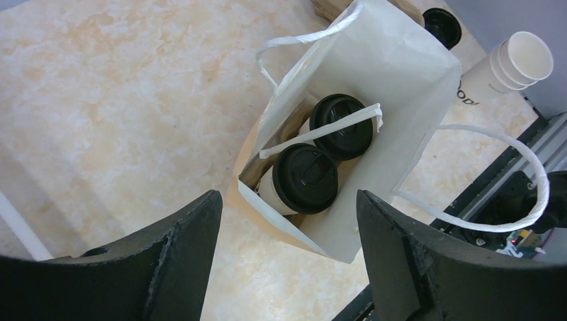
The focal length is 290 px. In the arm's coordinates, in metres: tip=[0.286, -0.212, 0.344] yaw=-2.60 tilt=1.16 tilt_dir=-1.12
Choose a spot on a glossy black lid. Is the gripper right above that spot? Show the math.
Glossy black lid: at (305, 176)
Going straight down, the gripper lands at: (271, 211)
Offset right in the image ≈ 0.054 m
Offset up in the image ≈ 0.054 m
Image right, in the arm's axes = (cos(yaw), sin(yaw)) = (cos(-2.60), sin(-2.60)) = (-0.857, -0.516)
Image up, in the arm's axes = (-sin(yaw), cos(yaw)) = (0.516, -0.857)
Move = offset right × image right + offset up × image up = 0.054 × (-0.857, -0.516) + 0.054 × (0.516, -0.857) = (-0.018, -0.074) m
Goal = tip + move = (0.286, -0.212) + (-0.018, -0.074) = (0.268, -0.286) m
Length of the move = √((-0.018)² + (-0.074)²) = 0.076 m
Lined up (within 0.02 m)? 0.076 ≥ 0.02, so no
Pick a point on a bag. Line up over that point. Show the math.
Bag: at (374, 59)
Going straight down, the gripper lands at: (271, 211)
Offset right in the image ≈ 0.119 m
Offset up in the image ≈ 0.174 m
Image right, in the arm's axes = (cos(yaw), sin(yaw)) = (cos(-2.60), sin(-2.60)) = (-0.857, -0.516)
Image up, in the arm's axes = (-sin(yaw), cos(yaw)) = (0.516, -0.857)
Move = offset right × image right + offset up × image up = 0.119 × (-0.857, -0.516) + 0.174 × (0.516, -0.857) = (-0.012, -0.211) m
Goal = tip + move = (0.286, -0.212) + (-0.012, -0.211) = (0.274, -0.423) m
Length of the move = √((-0.012)² + (-0.211)²) = 0.211 m
Lined up before the move (within 0.02 m)? 0.211 ≥ 0.02, so no
